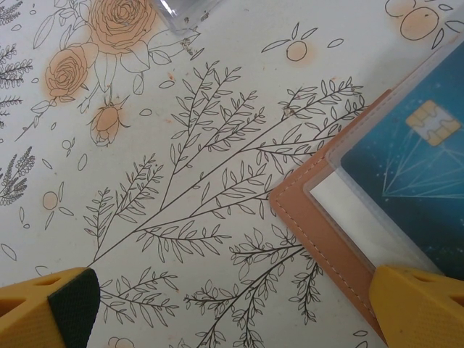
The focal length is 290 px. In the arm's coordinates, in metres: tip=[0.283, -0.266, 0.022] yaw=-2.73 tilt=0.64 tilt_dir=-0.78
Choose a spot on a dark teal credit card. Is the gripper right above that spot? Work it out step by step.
Dark teal credit card: at (417, 148)
Where the gripper would land: (246, 271)
Gap right in the picture ≈ 0.058 m
Gap up in the picture ≈ 0.041 m
Picture right, in the arm's axes = (cos(yaw), sin(yaw)) = (cos(-2.73), sin(-2.73)) = (-0.916, -0.400)
Picture up, in the arm's axes = (-sin(yaw), cos(yaw)) = (0.400, -0.916)
Move = gap right · picture right + gap up · picture up = 0.058 · (-0.916, -0.400) + 0.041 · (0.400, -0.916) = (-0.037, -0.061) m
New position = tip + move = (0.283, -0.266) + (-0.037, -0.061) = (0.246, -0.327) m
Length of the move = √((-0.037)² + (-0.061)²) = 0.071 m
Lined up (within 0.02 m)? 0.071 ≥ 0.02, so no
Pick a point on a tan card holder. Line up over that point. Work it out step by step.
Tan card holder: at (319, 229)
Where the gripper would land: (246, 271)
Gap right in the picture ≈ 0.028 m
Gap up in the picture ≈ 0.016 m
Picture right, in the arm's axes = (cos(yaw), sin(yaw)) = (cos(-2.73), sin(-2.73)) = (-0.916, -0.400)
Picture up, in the arm's axes = (-sin(yaw), cos(yaw)) = (0.400, -0.916)
Move = gap right · picture right + gap up · picture up = 0.028 · (-0.916, -0.400) + 0.016 · (0.400, -0.916) = (-0.019, -0.026) m
New position = tip + move = (0.283, -0.266) + (-0.019, -0.026) = (0.264, -0.292) m
Length of the move = √((-0.019)² + (-0.026)²) = 0.032 m
Lined up before the move (within 0.02 m)? 0.032 ≥ 0.02, so no
